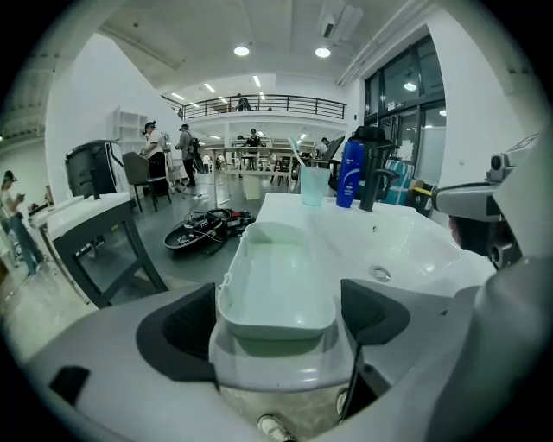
measured depth of the spot at pixel <333, 173>: 1.3 m.
measured distance the spot at pixel <325, 115> to the spot at pixel <290, 122>: 1.5 m.
lens-to-spot at pixel <290, 122> distance: 4.4 m.
point-to-point distance the spot at pixel <333, 173>–the spot at pixel <219, 136>: 5.9 m.
the spot at pixel <196, 186> vs the spot at pixel <231, 125> closest: The spot at pixel <196, 186>.
greater camera distance (the spot at pixel <219, 136>, the spot at pixel <325, 115>): The spot at pixel <219, 136>.
